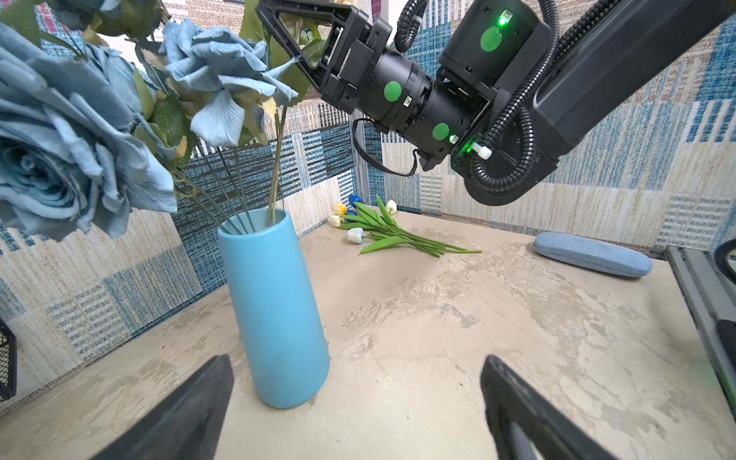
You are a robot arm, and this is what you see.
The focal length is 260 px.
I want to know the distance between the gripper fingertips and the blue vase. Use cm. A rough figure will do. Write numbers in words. nineteen centimetres
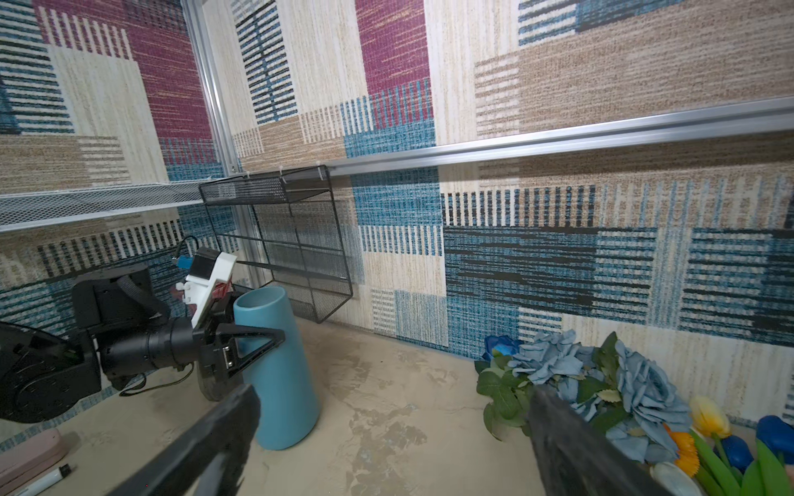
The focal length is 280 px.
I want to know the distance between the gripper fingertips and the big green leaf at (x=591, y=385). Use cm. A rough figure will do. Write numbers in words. thirty-five centimetres
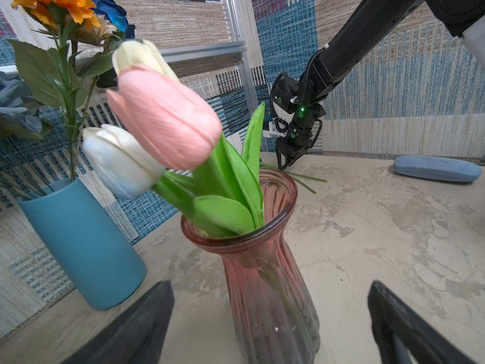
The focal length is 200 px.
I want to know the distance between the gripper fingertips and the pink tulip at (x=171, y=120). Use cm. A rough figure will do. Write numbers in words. eight centimetres
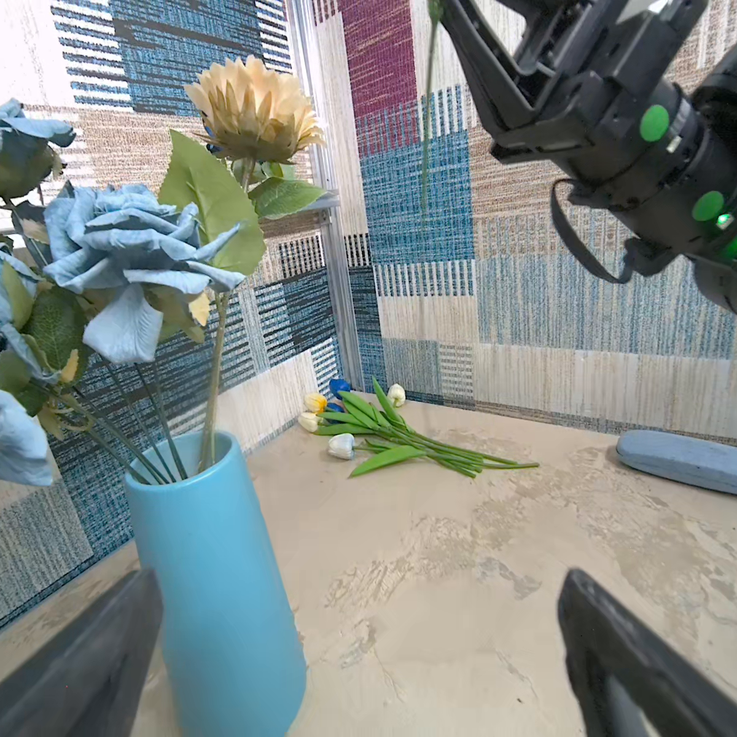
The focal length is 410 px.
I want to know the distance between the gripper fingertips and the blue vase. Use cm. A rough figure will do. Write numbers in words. twenty-three centimetres
